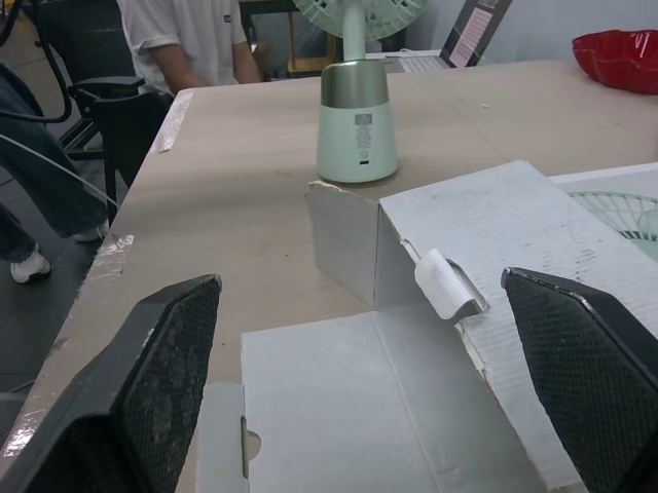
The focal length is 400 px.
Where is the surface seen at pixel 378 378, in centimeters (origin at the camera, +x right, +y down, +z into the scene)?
(2.9, 7.1, 22.2)

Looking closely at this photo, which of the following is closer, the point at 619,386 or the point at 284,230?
the point at 619,386

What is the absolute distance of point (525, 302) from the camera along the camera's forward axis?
92 mm

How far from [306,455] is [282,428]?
0.062ft

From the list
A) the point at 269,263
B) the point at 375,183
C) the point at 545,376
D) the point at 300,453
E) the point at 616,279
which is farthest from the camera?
the point at 375,183

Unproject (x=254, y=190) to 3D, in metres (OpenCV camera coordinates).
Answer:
(-0.071, -0.057, 0.391)

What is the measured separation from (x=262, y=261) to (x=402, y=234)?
147mm

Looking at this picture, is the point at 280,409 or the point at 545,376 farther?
the point at 280,409

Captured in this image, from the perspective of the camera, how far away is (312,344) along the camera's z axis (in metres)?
0.243

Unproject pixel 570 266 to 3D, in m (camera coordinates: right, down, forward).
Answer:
(0.096, 0.007, 0.157)

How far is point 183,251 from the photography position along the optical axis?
0.322 metres

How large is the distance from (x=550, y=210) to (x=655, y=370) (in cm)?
14.3

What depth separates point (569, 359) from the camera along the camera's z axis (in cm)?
7.6

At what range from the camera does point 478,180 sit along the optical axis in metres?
0.212

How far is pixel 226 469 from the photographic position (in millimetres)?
188

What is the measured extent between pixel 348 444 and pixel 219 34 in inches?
49.42

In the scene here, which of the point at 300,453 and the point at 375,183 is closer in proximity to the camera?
the point at 300,453

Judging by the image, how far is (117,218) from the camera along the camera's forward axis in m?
0.365

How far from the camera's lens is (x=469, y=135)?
0.467 m

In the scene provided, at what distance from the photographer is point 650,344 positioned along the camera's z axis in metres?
0.064

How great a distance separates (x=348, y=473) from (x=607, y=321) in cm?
15.2

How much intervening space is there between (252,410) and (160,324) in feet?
0.517

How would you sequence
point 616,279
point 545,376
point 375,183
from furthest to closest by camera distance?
point 375,183 > point 616,279 > point 545,376
